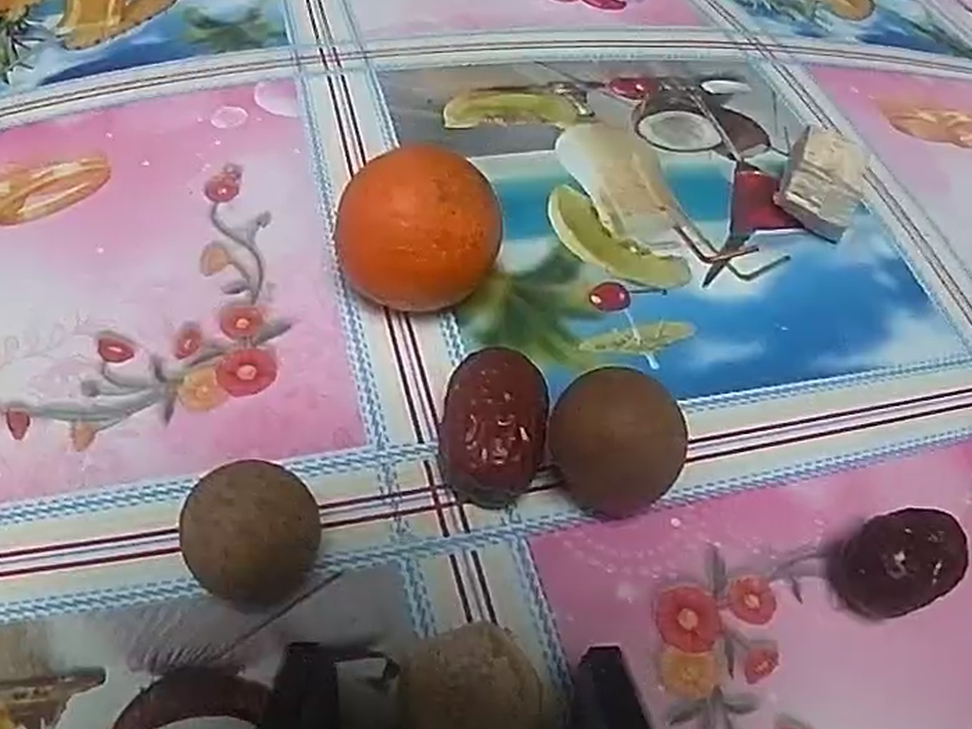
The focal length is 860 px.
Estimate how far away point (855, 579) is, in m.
0.139
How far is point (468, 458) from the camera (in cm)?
14.4
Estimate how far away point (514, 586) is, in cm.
14.3
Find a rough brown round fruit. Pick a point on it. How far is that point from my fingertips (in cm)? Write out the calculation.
Where the fingertips would meet: at (454, 670), depth ≈ 13.1 cm
Rough brown round fruit: at (616, 425), depth ≈ 13.6 cm
Forward = object depth - fingertip depth = 13.6 - 13.1 = 0.5 cm
Right of the fingertips ≈ 2.6 cm
Down from the fingertips ≈ -3.8 cm
Distance = sqrt(forward^2 + right^2 + down^2) = sqrt(0.5^2 + 2.6^2 + (-3.8)^2) = 4.6 cm
